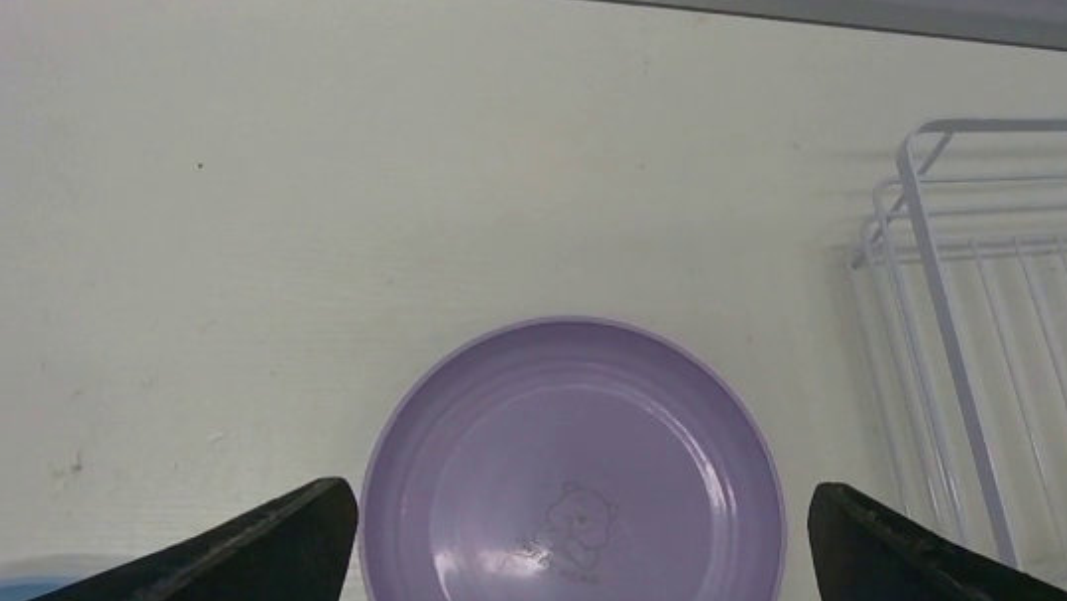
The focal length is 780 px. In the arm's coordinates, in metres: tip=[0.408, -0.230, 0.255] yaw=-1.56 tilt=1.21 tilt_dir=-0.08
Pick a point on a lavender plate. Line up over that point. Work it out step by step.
Lavender plate: pixel (576, 524)
Spot straight below the gripper: (490, 591)
Gap right in the picture ≈ 0.038 m
Gap up in the picture ≈ 0.033 m
Picture right, in the arm's axes = (cos(yaw), sin(yaw)) = (cos(-1.56), sin(-1.56)) = (0.011, -1.000)
Picture up, in the arm's axes = (-sin(yaw), cos(yaw)) = (1.000, 0.011)
Move = gap right × picture right + gap up × picture up = 0.038 × (0.011, -1.000) + 0.033 × (1.000, 0.011) = (0.033, -0.038) m
New position = tip + move = (0.408, -0.230) + (0.033, -0.038) = (0.441, -0.268) m
Length of the move = √(0.033² + (-0.038)²) = 0.050 m
Lined up before moving (within 0.02 m)? 0.050 ≥ 0.02, so no
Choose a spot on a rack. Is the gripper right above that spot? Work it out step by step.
Rack: pixel (1052, 286)
Spot straight below the gripper: (490, 591)
Gap right in the picture ≈ 0.330 m
Gap up in the picture ≈ 0.188 m
Picture right, in the arm's axes = (cos(yaw), sin(yaw)) = (cos(-1.56), sin(-1.56)) = (0.011, -1.000)
Picture up, in the arm's axes = (-sin(yaw), cos(yaw)) = (1.000, 0.011)
Move = gap right × picture right + gap up × picture up = 0.330 × (0.011, -1.000) + 0.188 × (1.000, 0.011) = (0.192, -0.328) m
New position = tip + move = (0.408, -0.230) + (0.192, -0.328) = (0.600, -0.558) m
Length of the move = √(0.192² + (-0.328)²) = 0.380 m
Lined up (within 0.02 m)? 0.380 ≥ 0.02, so no
